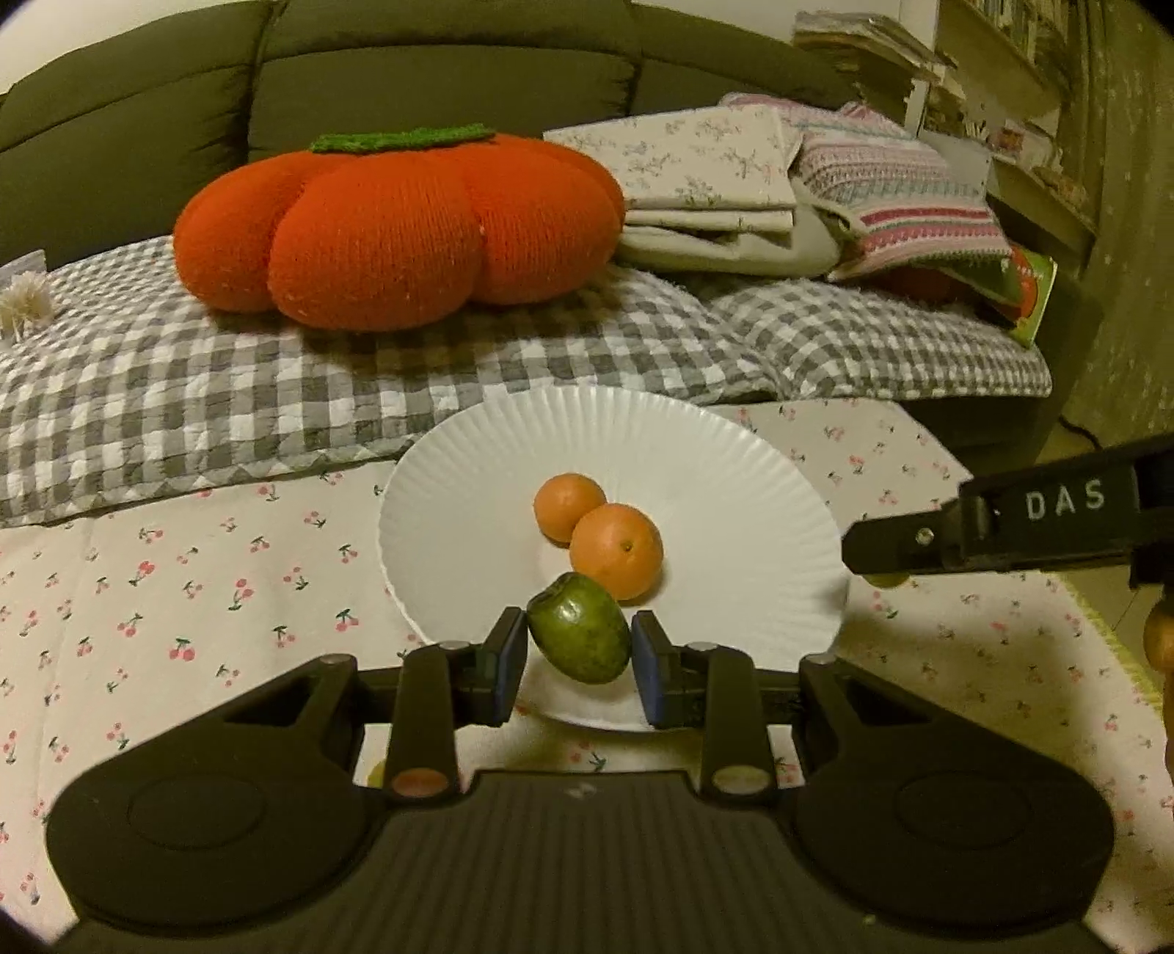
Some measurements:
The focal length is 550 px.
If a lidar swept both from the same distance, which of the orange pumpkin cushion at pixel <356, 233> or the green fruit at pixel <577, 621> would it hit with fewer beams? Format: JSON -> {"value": "the green fruit"}
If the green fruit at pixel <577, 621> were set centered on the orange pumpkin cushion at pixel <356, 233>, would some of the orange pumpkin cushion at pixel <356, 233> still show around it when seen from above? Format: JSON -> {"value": "yes"}
